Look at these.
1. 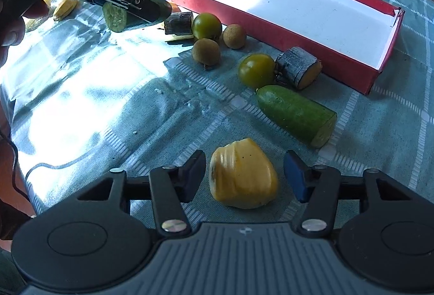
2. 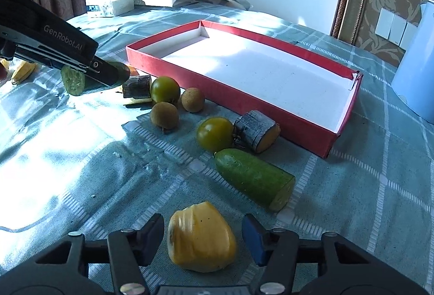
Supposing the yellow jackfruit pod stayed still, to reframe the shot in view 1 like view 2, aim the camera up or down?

Up

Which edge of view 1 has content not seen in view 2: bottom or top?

Bottom

